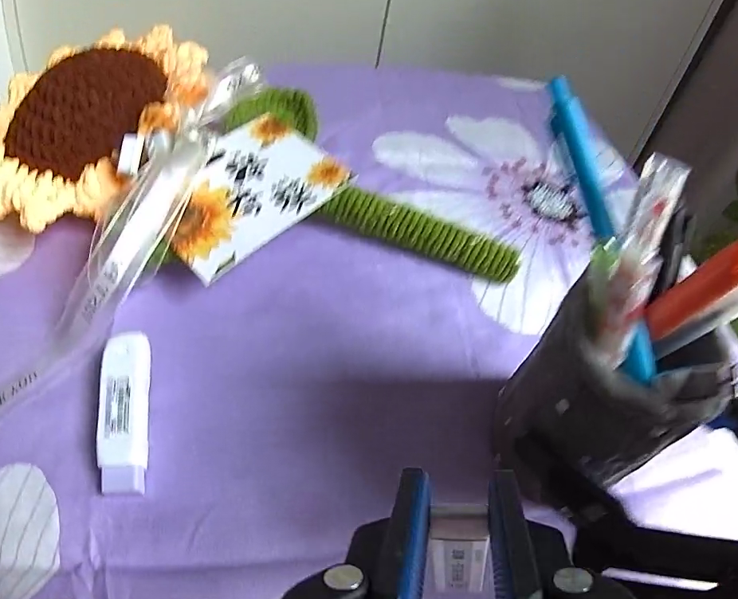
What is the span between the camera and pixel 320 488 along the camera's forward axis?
20.2cm

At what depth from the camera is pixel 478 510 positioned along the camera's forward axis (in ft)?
0.366

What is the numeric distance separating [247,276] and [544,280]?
17.9 centimetres

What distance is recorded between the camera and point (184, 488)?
0.642 feet

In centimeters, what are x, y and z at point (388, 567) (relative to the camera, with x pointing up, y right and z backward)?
(-4.7, 0.2, -7.7)

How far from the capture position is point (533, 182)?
0.357 metres

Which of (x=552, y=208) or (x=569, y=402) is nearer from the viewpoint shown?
(x=569, y=402)

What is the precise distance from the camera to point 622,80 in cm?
70.4

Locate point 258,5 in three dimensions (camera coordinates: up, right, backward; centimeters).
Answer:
(38.5, -16.1, -54.8)

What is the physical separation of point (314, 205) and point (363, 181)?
2.84 inches

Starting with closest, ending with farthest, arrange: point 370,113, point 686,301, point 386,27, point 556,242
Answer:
point 686,301, point 556,242, point 370,113, point 386,27

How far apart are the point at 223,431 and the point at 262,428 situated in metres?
0.019

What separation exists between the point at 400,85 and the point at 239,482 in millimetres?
371

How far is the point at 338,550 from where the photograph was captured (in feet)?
0.606

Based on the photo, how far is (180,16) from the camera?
534 mm

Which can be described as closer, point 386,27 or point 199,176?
point 199,176

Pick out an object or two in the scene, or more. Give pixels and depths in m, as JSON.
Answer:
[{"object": "white eraser", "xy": [460, 553], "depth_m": 0.108}]

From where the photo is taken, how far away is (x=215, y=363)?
0.237 metres
